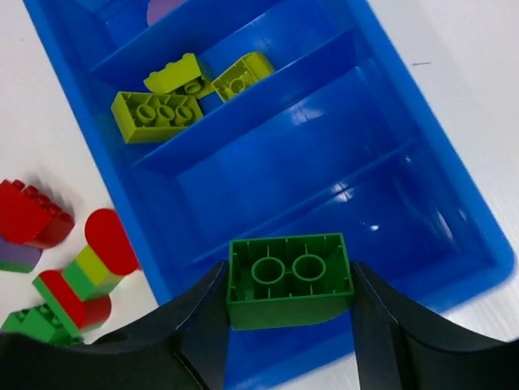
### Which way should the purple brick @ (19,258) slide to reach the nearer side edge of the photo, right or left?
left

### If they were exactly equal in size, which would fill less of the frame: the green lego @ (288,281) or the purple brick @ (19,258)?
the purple brick

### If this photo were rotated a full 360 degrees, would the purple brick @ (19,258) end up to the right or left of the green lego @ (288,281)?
left

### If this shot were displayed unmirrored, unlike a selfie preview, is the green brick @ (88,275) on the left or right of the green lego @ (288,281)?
left

